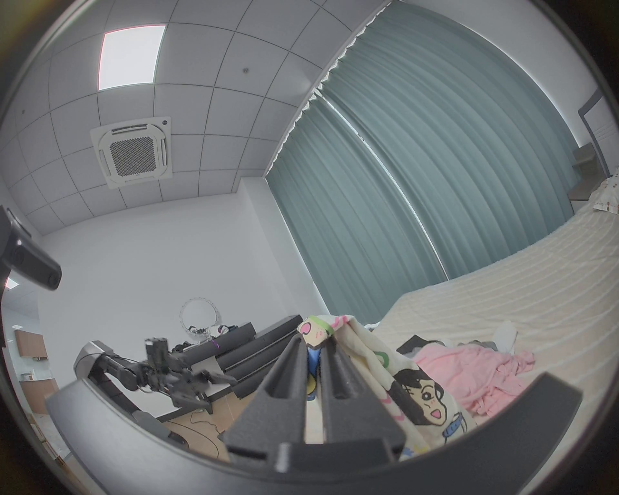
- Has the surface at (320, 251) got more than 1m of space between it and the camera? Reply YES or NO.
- YES
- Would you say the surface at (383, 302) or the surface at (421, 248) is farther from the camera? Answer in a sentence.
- Seen from the camera, of the surface at (383, 302) and the surface at (421, 248) the further one is the surface at (383, 302).
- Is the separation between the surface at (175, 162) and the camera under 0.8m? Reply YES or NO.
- NO
